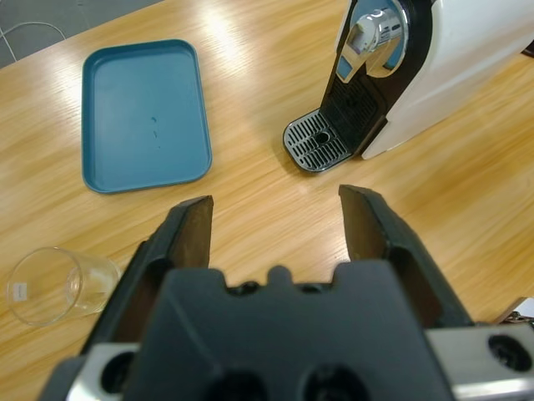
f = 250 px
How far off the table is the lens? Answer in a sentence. The camera is at 32.3 cm.
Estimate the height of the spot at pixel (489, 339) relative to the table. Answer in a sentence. Its height is 27.2 cm.
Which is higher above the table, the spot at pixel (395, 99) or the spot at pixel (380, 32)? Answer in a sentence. It's the spot at pixel (380, 32).
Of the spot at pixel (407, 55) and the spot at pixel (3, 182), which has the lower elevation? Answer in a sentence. It's the spot at pixel (3, 182).
